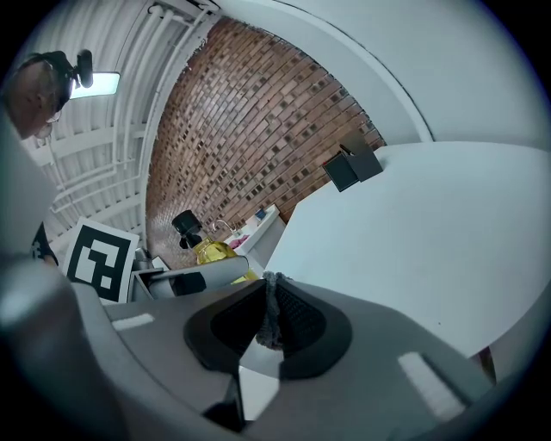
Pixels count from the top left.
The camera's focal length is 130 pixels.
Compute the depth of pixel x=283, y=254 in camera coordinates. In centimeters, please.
35.8 centimeters
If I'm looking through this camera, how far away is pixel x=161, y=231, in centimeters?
217.4 centimeters
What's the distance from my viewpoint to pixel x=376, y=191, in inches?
10.3 inches
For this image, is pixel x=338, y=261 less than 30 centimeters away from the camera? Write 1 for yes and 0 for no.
1
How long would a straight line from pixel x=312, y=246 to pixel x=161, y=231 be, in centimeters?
304.4 centimeters
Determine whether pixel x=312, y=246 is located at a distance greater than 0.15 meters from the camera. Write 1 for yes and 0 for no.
1
